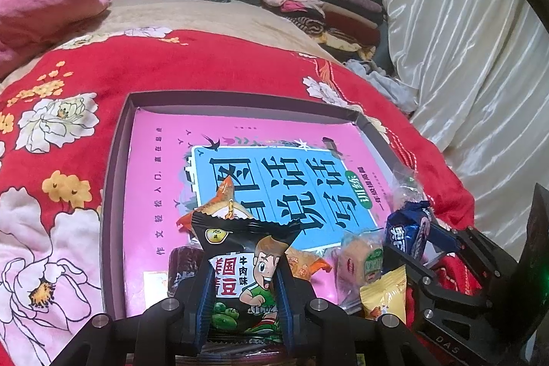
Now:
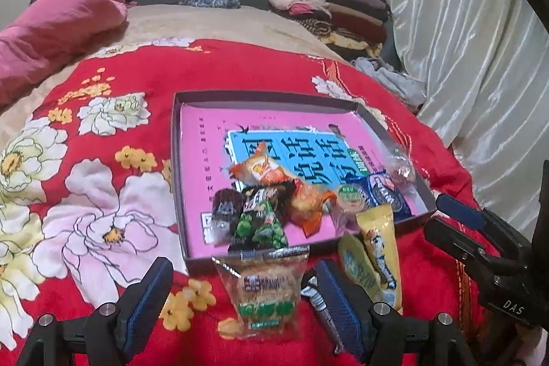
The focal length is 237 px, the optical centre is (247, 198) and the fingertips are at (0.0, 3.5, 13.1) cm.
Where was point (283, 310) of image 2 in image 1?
out of view
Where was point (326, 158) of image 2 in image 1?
[319, 186]
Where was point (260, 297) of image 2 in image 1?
out of view
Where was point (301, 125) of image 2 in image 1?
[289, 138]
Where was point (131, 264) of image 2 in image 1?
[57, 343]
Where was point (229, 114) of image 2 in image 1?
[196, 123]
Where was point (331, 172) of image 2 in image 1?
[325, 207]
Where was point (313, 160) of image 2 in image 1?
[302, 190]
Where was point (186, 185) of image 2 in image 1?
[128, 227]
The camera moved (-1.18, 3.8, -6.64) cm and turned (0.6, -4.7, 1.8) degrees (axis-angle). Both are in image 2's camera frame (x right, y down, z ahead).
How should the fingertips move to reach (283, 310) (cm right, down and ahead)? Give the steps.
Same point in image 1: out of view, so can't triangulate
Estimated depth ≈ 14.0 cm
Right of the camera ≈ 2.4 cm
Down from the camera ≈ 7.3 cm
Offset = (right, down, depth) - fingertips = (2.4, 7.3, 14.0) - (0.0, 3.5, 13.1) = (2.4, 3.8, 0.9) cm
Between the fingers? no
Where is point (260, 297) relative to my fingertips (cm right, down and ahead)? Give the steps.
Same point in image 1: out of view, so can't triangulate
Estimated depth ≈ 14.0 cm
Right of the camera ≈ 0.8 cm
Down from the camera ≈ 6.2 cm
Offset = (right, down, depth) - fingertips = (0.8, 6.2, 14.0) - (0.0, 3.5, 13.1) = (0.8, 2.7, 0.9) cm
Between the fingers? no
